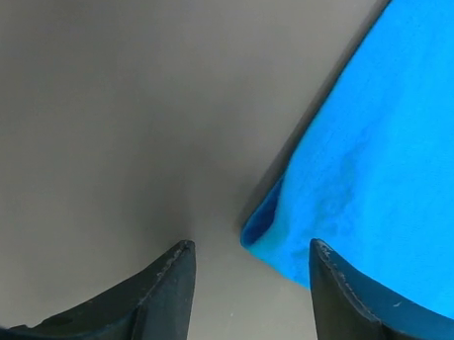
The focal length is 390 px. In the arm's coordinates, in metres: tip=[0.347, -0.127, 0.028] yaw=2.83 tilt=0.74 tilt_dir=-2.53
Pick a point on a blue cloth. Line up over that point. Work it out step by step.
Blue cloth: pixel (422, 170)
Going straight down, the gripper lands at: (233, 236)
Error right in the picture ≈ 0.106 m
Error up in the picture ≈ 0.017 m
Picture right, in the arm's axes = (cos(yaw), sin(yaw)) = (cos(2.83), sin(2.83)) = (-0.952, 0.307)
Picture up, in the arm's axes = (-sin(yaw), cos(yaw)) = (-0.307, -0.952)
Move = error right × picture right + error up × picture up = 0.106 × (-0.952, 0.307) + 0.017 × (-0.307, -0.952) = (-0.106, 0.016) m
New position = tip + move = (0.347, -0.127) + (-0.106, 0.016) = (0.241, -0.111) m
Distance to move = √((-0.106)² + 0.016²) = 0.107 m
Lined up already (within 0.02 m)? 0.107 ≥ 0.02, so no
